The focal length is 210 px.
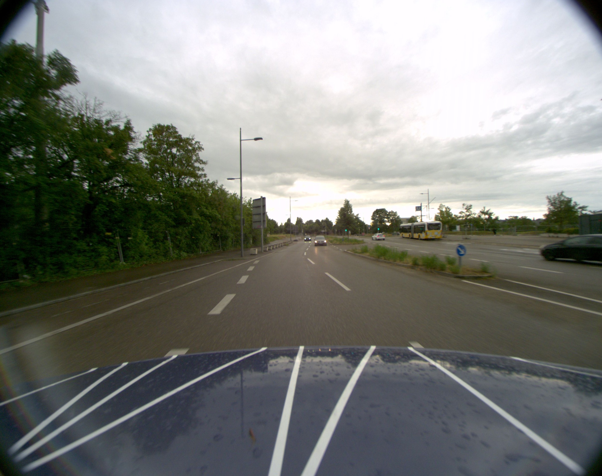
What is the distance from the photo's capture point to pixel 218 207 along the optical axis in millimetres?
18359

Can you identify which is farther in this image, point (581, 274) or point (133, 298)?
point (581, 274)

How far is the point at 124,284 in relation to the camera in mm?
7515

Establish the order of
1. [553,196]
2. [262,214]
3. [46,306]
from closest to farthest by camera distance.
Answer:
[46,306]
[262,214]
[553,196]

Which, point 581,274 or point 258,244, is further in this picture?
point 258,244

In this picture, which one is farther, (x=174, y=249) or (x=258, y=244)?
(x=258, y=244)

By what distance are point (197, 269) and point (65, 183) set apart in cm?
606

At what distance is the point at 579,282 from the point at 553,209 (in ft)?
109

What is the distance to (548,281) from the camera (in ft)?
23.1

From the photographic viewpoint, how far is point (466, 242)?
2928cm

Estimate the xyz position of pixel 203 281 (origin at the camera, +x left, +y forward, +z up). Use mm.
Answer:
(3887, 8346, -1615)

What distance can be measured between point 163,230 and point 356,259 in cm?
1241

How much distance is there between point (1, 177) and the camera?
5612 mm

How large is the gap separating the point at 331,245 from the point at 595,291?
2607cm

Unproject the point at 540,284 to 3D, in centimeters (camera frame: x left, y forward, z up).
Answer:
(-731, 648, -136)

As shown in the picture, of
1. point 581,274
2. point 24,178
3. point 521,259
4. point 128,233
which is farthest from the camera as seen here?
point 521,259

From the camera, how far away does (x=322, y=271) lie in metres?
9.89

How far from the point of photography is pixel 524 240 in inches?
1035

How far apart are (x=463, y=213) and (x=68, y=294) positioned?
142ft

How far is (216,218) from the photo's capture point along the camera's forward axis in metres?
17.8

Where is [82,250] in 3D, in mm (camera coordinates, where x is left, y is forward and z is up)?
(9007, 8668, -398)

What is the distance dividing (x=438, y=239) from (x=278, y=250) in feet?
100.0

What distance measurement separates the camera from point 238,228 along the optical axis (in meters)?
24.2
